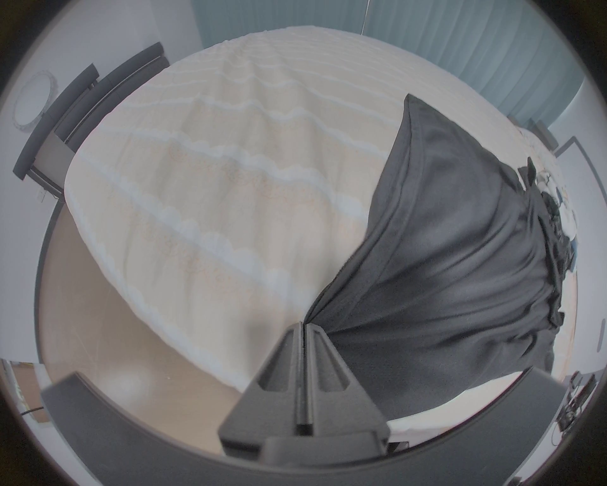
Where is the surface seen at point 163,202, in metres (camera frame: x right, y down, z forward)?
(-0.123, -0.035, 0.115)

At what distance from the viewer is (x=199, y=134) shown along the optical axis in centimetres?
13.8

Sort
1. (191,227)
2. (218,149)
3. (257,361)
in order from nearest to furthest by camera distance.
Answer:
(257,361) < (191,227) < (218,149)

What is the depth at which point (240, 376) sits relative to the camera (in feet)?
0.293

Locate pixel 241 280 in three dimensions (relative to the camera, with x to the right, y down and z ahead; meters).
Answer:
(-0.040, 0.024, 0.102)

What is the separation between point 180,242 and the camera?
10.7 centimetres

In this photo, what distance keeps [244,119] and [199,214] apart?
0.382ft

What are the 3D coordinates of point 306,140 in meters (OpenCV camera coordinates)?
(0.003, -0.095, 0.137)

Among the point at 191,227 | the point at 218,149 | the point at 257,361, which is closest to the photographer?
the point at 257,361

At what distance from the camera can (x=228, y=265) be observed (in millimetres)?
104

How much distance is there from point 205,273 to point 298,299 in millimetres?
66

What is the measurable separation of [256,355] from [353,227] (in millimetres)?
109

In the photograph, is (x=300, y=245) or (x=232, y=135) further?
(x=232, y=135)

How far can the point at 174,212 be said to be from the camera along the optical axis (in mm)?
113

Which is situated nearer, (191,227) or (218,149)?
(191,227)

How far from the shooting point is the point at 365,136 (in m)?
0.148

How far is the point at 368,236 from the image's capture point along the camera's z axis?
112mm

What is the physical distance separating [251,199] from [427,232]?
0.463 ft

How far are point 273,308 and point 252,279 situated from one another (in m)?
0.023

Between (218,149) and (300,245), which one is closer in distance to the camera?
(300,245)

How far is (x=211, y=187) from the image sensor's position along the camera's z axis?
12.0cm

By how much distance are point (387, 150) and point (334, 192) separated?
0.086 metres

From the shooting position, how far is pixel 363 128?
0.152 m
